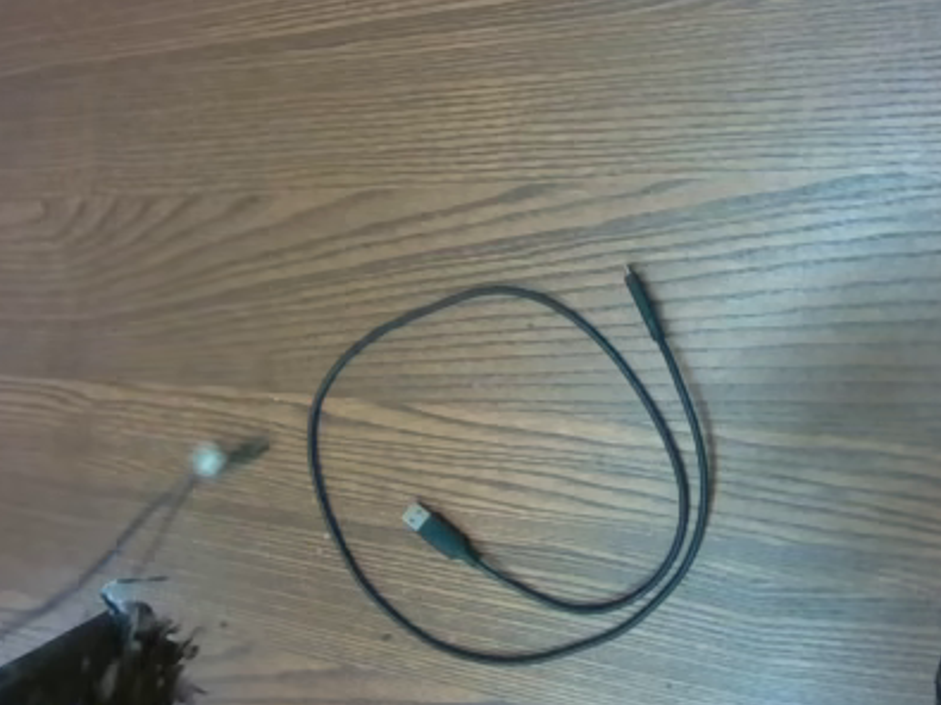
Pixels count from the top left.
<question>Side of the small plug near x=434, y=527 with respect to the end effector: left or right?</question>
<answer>left</answer>
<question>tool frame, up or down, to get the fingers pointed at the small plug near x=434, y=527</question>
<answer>down</answer>
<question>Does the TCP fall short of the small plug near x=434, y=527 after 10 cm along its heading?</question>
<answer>yep</answer>
